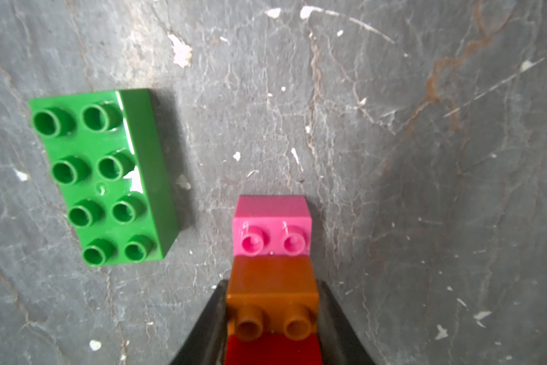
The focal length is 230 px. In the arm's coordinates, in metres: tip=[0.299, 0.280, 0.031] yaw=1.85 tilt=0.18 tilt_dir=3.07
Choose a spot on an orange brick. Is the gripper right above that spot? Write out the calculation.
Orange brick: at (272, 284)
Going straight down, the gripper lands at: (277, 291)
Offset right in the picture ≈ -0.003 m
Offset up in the picture ≈ 0.012 m
Picture right, in the arm's axes = (cos(yaw), sin(yaw)) = (cos(1.85), sin(1.85)) = (-0.276, 0.961)
Picture up, in the arm's axes = (-sin(yaw), cos(yaw)) = (-0.961, -0.276)
Move = offset right * picture right + offset up * picture up = -0.003 * (-0.276, 0.961) + 0.012 * (-0.961, -0.276) = (-0.011, -0.006) m
Goal = tip + move = (0.299, 0.280) + (-0.011, -0.006) = (0.288, 0.274) m
Distance to move = sqrt((-0.011)^2 + (-0.006)^2) = 0.013 m
Lined up (within 0.02 m)? 0.013 < 0.02, so yes
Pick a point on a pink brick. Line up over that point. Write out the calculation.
Pink brick: at (272, 225)
Going straight down, the gripper lands at: (277, 291)
Offset right in the picture ≈ -0.002 m
Offset up in the picture ≈ 0.026 m
Picture right, in the arm's axes = (cos(yaw), sin(yaw)) = (cos(1.85), sin(1.85)) = (-0.276, 0.961)
Picture up, in the arm's axes = (-sin(yaw), cos(yaw)) = (-0.961, -0.276)
Move = offset right * picture right + offset up * picture up = -0.002 * (-0.276, 0.961) + 0.026 * (-0.961, -0.276) = (-0.024, -0.009) m
Goal = tip + move = (0.299, 0.280) + (-0.024, -0.009) = (0.275, 0.271) m
Distance to move = sqrt((-0.024)^2 + (-0.009)^2) = 0.026 m
Lined up already (within 0.02 m)? 0.026 >= 0.02, so no
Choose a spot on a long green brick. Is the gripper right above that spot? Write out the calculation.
Long green brick: at (105, 177)
Going straight down, the gripper lands at: (277, 291)
Offset right in the picture ≈ -0.061 m
Offset up in the picture ≈ 0.046 m
Picture right, in the arm's axes = (cos(yaw), sin(yaw)) = (cos(1.85), sin(1.85)) = (-0.276, 0.961)
Picture up, in the arm's axes = (-sin(yaw), cos(yaw)) = (-0.961, -0.276)
Move = offset right * picture right + offset up * picture up = -0.061 * (-0.276, 0.961) + 0.046 * (-0.961, -0.276) = (-0.027, -0.071) m
Goal = tip + move = (0.299, 0.280) + (-0.027, -0.071) = (0.272, 0.209) m
Distance to move = sqrt((-0.027)^2 + (-0.071)^2) = 0.076 m
Lined up (within 0.02 m)? 0.076 >= 0.02, so no
